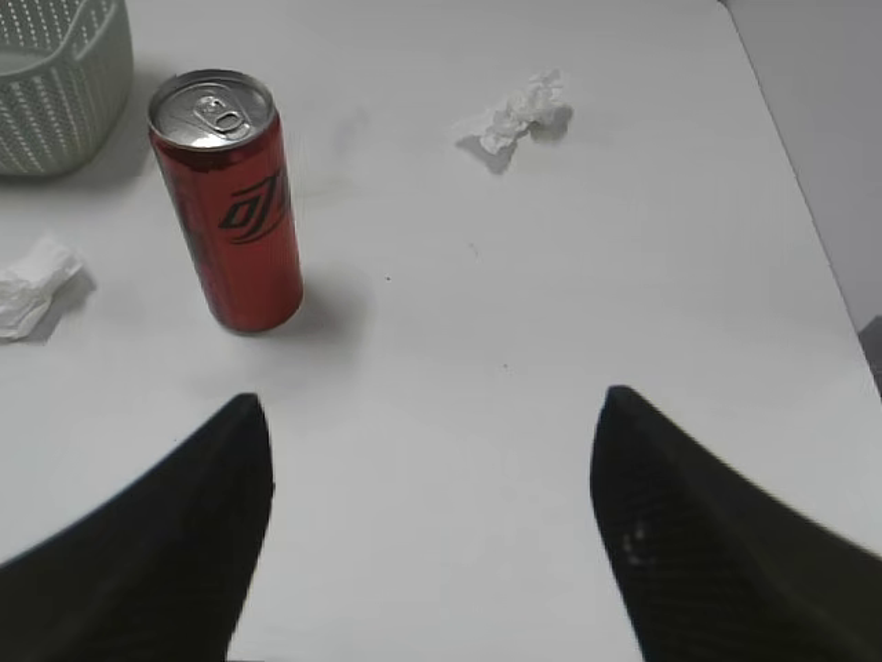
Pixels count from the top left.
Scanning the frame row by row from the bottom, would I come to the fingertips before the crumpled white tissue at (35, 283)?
Yes.
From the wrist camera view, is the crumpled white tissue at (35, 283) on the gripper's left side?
Yes.
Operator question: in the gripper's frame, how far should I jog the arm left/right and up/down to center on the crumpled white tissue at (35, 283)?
22.2 centimetres to the left, 7.4 centimetres down.
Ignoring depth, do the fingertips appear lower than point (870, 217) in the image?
Yes.
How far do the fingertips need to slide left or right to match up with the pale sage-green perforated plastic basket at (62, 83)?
21.7 centimetres to the left.
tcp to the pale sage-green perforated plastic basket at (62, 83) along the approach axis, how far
33.2 centimetres.
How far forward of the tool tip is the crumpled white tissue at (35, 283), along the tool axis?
26.2 centimetres.
